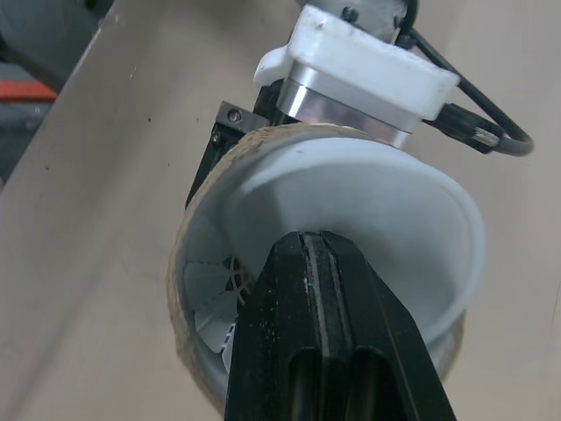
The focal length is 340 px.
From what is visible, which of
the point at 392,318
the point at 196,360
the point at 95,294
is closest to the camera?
the point at 392,318

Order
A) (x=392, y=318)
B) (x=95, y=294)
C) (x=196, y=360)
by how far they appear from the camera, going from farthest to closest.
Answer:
1. (x=95, y=294)
2. (x=196, y=360)
3. (x=392, y=318)

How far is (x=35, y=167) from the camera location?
0.592ft

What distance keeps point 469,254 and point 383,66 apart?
0.052 m

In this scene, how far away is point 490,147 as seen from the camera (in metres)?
0.121

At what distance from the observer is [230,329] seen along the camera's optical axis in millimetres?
94

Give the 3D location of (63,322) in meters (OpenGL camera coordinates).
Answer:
(-0.112, -0.057, -0.173)

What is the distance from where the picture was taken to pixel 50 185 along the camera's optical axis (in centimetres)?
18.1

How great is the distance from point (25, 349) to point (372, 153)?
0.190m

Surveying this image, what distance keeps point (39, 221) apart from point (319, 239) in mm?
163

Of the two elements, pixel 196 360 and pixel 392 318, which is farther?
pixel 196 360

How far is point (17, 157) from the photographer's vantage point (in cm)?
18.1

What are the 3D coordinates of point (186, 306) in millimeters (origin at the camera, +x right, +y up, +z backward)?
(-25, -25, -90)

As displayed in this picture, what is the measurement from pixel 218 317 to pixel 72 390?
13.0cm

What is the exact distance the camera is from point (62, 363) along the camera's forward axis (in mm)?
170

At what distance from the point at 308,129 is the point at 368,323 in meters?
0.049

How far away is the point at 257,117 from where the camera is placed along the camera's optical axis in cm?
13.4

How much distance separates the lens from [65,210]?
0.181 m

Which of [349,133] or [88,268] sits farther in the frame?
[88,268]

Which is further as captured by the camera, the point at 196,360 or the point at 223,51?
the point at 223,51

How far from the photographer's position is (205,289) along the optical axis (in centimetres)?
9.5

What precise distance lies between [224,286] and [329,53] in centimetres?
6.9

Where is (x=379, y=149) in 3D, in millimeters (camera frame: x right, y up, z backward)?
(24, 15, -82)
